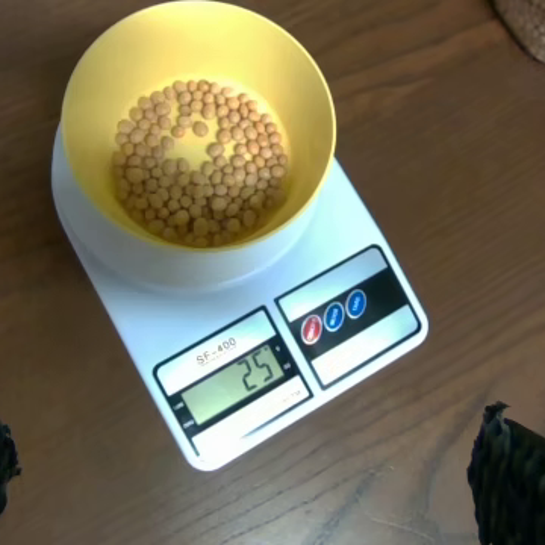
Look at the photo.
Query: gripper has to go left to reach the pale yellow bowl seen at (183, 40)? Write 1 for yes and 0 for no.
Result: 1
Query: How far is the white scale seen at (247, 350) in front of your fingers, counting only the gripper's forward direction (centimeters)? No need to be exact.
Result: 14
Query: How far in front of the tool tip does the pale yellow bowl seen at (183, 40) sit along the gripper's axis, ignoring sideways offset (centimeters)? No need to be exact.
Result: 19
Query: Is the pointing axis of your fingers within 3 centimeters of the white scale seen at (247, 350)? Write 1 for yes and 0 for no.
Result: 0
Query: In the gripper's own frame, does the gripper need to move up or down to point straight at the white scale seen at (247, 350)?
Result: down
